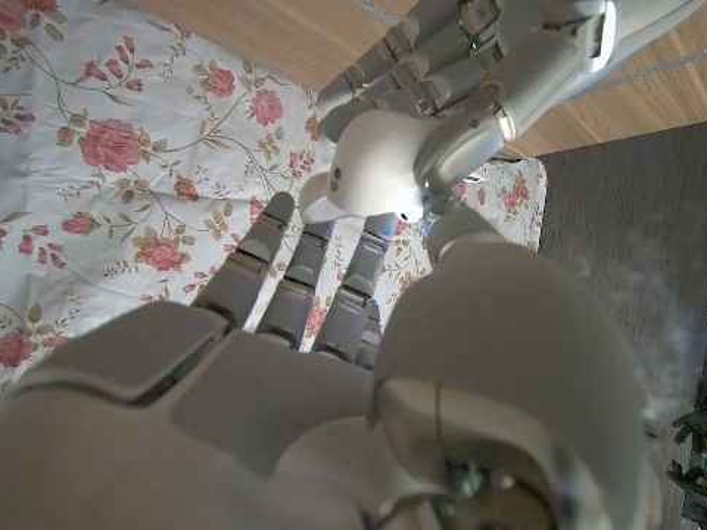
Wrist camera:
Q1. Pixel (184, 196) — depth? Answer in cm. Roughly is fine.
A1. Approximately 61cm.

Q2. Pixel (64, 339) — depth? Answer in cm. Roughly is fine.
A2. Approximately 53cm.

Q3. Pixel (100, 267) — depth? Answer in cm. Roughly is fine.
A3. Approximately 55cm.

